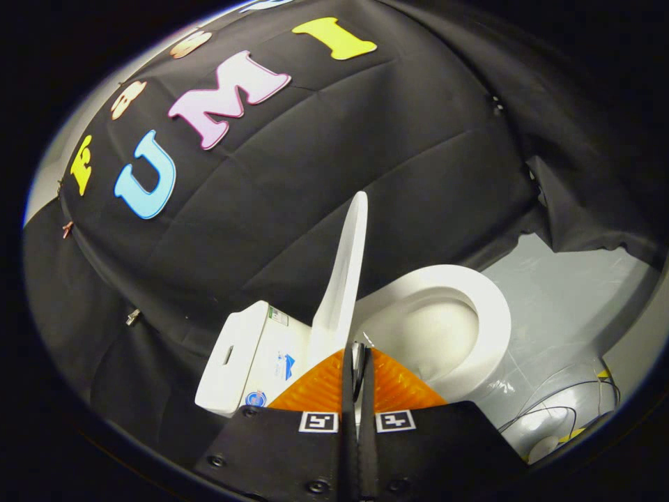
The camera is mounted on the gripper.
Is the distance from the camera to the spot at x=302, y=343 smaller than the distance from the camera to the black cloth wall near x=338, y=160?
Yes
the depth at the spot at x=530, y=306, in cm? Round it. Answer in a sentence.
The spot at x=530, y=306 lies at roughly 50 cm from the camera.
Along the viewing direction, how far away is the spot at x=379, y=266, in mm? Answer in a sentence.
The spot at x=379, y=266 lies at roughly 790 mm from the camera.
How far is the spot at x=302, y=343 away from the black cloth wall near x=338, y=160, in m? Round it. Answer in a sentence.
The black cloth wall near x=338, y=160 lies at a distance from the spot at x=302, y=343 of about 0.58 m.
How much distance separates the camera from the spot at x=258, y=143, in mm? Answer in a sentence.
Seen from the camera, the spot at x=258, y=143 lies at a depth of 591 mm.
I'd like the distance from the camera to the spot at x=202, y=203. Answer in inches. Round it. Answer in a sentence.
In this image, the depth of the spot at x=202, y=203 is roughly 26 in.
